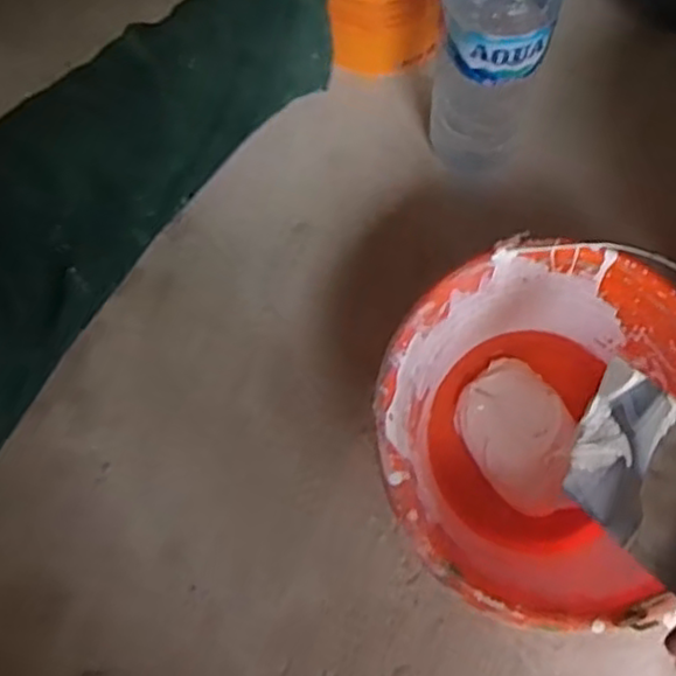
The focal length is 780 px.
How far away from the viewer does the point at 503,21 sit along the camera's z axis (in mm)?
476

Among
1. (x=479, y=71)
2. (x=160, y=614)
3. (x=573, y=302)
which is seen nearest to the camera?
(x=479, y=71)

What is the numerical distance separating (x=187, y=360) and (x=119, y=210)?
343mm

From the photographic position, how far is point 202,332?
708mm

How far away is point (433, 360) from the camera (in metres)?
0.588

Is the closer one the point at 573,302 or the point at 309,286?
the point at 573,302

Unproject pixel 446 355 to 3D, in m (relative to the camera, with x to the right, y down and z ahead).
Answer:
(0.086, 0.011, 0.610)

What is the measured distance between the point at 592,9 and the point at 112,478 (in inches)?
24.05

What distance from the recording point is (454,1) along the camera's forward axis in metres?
0.492

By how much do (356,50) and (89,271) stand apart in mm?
426

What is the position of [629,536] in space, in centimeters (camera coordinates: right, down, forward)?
(16.7, 11.0, 44.8)

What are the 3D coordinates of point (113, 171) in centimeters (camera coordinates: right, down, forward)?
(-10.3, -8.0, 37.1)

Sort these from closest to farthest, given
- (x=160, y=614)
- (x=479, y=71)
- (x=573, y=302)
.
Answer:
(x=479, y=71)
(x=573, y=302)
(x=160, y=614)

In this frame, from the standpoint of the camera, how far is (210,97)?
407 millimetres

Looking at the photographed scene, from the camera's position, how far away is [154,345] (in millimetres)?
709

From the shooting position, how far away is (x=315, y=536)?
2.167ft

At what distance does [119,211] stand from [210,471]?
13.91 inches

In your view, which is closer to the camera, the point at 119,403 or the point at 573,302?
the point at 573,302

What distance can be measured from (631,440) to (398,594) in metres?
0.277

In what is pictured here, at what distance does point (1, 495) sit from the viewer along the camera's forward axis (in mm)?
687

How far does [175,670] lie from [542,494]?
0.308 metres

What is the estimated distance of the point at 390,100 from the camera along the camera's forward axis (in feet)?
2.335

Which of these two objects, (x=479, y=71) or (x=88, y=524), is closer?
(x=479, y=71)
